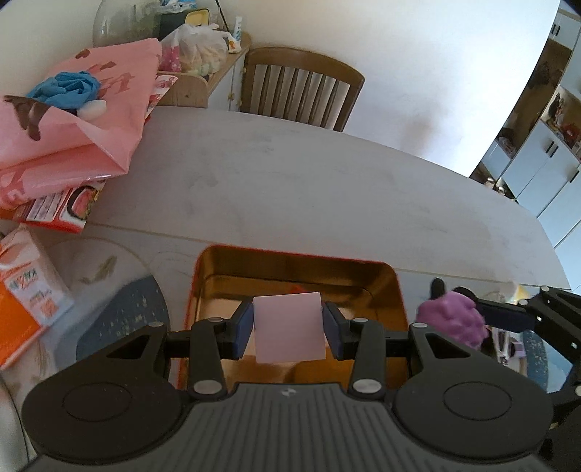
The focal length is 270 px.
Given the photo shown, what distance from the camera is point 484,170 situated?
7.590ft

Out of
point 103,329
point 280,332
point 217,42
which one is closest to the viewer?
point 280,332

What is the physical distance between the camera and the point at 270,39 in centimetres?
83.3

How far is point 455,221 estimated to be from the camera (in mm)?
427

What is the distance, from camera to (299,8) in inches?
28.51

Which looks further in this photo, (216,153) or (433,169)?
(433,169)

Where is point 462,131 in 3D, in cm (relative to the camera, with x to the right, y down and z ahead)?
(88.0, -55.7, 107.6)

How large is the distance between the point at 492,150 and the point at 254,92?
105.45 inches

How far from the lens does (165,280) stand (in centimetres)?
25.9

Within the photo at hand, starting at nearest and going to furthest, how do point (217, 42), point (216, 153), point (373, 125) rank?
1. point (216, 153)
2. point (217, 42)
3. point (373, 125)

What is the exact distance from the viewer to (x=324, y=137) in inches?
19.06

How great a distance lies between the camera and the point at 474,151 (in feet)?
3.795

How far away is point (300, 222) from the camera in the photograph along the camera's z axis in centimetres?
34.4

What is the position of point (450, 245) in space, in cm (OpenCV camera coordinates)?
(26.4, 0.6, 38.5)

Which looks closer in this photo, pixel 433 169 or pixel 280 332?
pixel 280 332

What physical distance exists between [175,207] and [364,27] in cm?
99.4

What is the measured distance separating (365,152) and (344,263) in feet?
1.050

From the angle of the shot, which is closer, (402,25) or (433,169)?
(433,169)

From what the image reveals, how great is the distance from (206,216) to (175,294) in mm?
107

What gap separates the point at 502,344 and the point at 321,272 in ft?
0.824

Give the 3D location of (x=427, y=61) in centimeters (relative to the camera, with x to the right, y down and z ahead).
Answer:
(58.6, -75.4, 83.7)

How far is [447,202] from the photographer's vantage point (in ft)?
1.490

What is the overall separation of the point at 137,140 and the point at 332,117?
3.178ft
